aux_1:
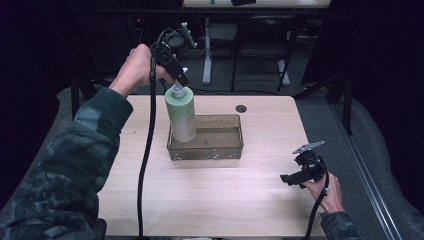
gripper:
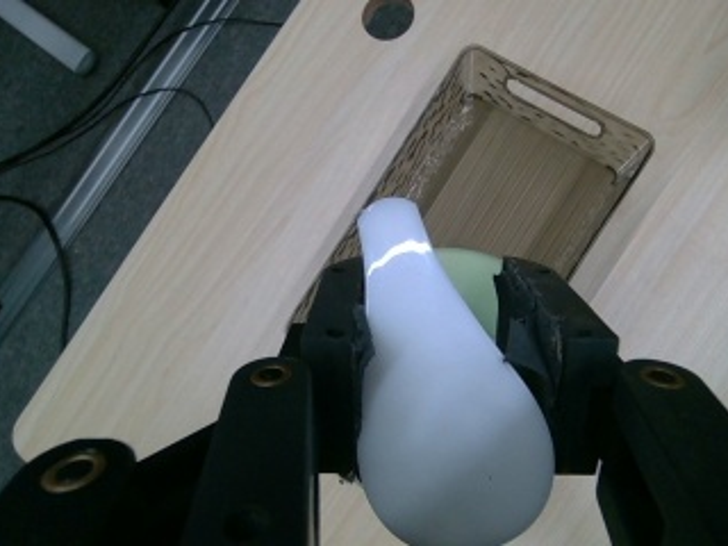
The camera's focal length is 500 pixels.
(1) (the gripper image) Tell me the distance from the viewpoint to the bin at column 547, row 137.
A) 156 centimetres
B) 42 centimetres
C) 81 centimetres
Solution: B
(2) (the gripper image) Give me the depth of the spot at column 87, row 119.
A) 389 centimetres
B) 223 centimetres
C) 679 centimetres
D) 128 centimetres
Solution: D
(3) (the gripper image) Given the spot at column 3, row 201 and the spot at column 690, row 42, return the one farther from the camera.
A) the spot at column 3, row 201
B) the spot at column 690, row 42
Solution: A
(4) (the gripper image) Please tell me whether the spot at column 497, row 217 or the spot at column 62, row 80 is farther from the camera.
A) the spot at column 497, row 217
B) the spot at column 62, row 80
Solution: B
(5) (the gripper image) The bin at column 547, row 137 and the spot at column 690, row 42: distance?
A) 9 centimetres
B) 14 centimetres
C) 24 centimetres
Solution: B
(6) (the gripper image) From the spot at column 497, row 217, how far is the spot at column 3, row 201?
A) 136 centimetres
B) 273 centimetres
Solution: A
